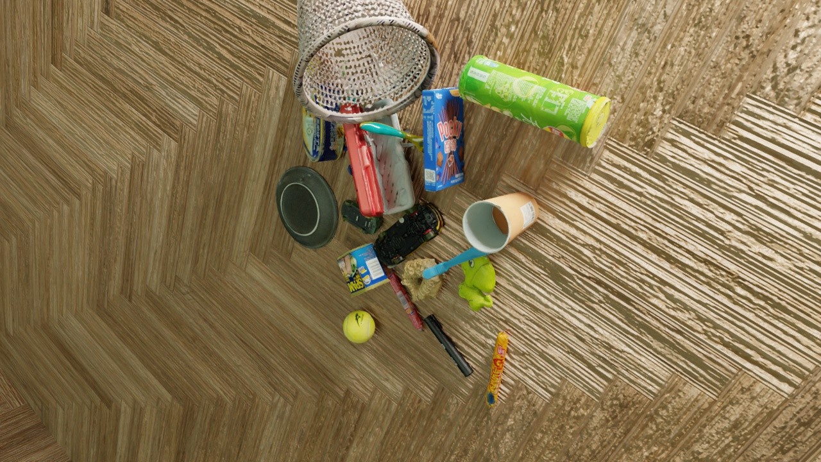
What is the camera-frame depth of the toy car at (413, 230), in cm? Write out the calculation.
Edges: (377, 258), (439, 210)
Physical size across the view ≈ 14.2 cm
Size in pixels = sqrt((439 - 377)^2 + (258 - 210)^2) = 78 px
Focal length ≈ 590 px
Distance from the camera = focal length * physical size / size in pixels = 590 * 14.2 / 78 = 107.4 cm
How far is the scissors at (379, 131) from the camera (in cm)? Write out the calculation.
Edges: (347, 167), (414, 136)
Physical size across the view ≈ 13.5 cm
Size in pixels = sqrt((414 - 347)^2 + (167 - 136)^2) = 74 px
Distance from the camera = focal length * physical size / size in pixels = 590 * 13.5 / 74 = 107.6 cm
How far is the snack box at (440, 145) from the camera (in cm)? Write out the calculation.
Edges: (442, 88), (444, 189)
Physical size across the view ≈ 16.2 cm
Size in pixels = sqrt((444 - 442)^2 + (189 - 88)^2) = 101 px
Distance from the camera = focal length * physical size / size in pixels = 590 * 16.2 / 101 = 94.6 cm
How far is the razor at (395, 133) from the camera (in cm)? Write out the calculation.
Edges: (361, 123), (423, 145)
Physical size across the view ≈ 11.1 cm
Size in pixels = sqrt((423 - 361)^2 + (145 - 123)^2) = 66 px
Distance from the camera = focal length * physical size / size in pixels = 590 * 11.1 / 66 = 99.2 cm
